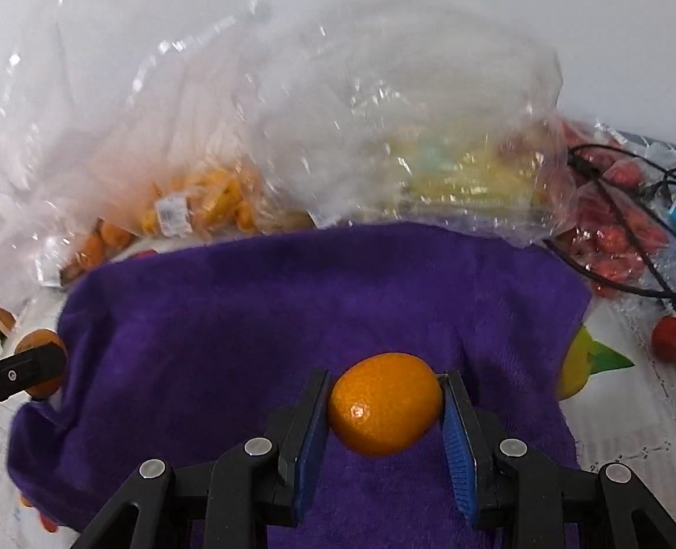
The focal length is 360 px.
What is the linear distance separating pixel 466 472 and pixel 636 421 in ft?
0.424

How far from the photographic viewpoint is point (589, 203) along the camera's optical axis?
0.613ft

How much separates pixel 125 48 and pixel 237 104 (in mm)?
247

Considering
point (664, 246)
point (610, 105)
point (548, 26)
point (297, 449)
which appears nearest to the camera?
point (297, 449)

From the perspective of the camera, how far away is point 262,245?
0.767 feet

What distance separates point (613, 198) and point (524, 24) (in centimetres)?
19.4

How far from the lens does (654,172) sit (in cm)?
19.9

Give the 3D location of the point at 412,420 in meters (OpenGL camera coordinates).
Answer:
(0.021, -0.042, -0.096)

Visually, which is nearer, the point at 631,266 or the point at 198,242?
the point at 631,266

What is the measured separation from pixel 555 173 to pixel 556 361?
9.5 cm

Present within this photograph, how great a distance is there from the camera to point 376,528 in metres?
0.125

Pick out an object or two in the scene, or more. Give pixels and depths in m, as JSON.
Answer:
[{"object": "smaller smooth orange citrus fruit", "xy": [383, 403], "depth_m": 0.097}, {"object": "loose red fruit", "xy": [671, 338], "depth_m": 0.128}]

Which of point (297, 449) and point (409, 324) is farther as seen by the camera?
point (409, 324)

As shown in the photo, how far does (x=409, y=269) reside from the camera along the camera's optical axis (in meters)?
0.211

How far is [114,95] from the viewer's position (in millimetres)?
341

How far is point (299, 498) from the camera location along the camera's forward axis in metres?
0.067

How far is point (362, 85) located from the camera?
0.169 meters

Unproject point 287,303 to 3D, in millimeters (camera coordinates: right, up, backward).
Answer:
(-33, -19, -232)
